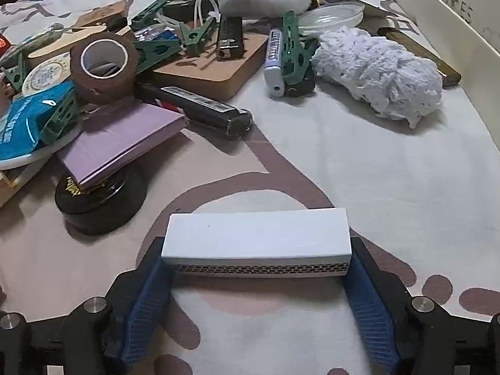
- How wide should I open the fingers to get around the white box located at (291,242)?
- It's about 2.2 cm across.
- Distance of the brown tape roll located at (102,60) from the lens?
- Roughly 16.3 cm from the viewpoint.
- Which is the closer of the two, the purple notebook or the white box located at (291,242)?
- The white box is closest.
